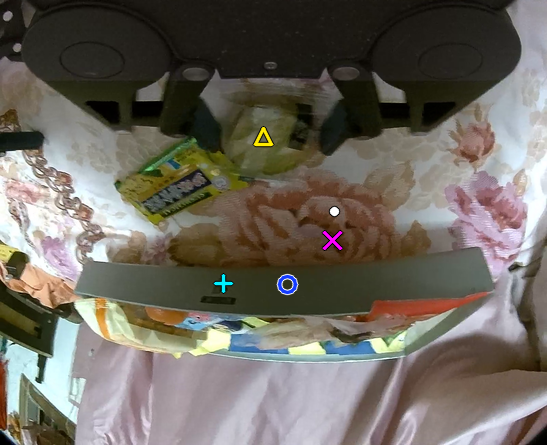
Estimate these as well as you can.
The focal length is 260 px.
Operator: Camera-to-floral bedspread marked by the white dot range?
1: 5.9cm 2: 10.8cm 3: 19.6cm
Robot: 3
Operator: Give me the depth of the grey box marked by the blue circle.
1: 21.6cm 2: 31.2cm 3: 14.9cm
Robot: 3
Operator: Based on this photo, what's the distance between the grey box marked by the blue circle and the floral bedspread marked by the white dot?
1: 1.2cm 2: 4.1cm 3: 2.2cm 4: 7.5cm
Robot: 4
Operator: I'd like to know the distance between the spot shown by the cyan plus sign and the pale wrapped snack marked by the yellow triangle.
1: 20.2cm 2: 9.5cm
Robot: 2
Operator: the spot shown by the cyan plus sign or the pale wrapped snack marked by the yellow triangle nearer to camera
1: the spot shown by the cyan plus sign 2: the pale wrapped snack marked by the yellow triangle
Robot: 2
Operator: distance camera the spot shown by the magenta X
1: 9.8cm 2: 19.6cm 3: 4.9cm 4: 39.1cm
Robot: 2
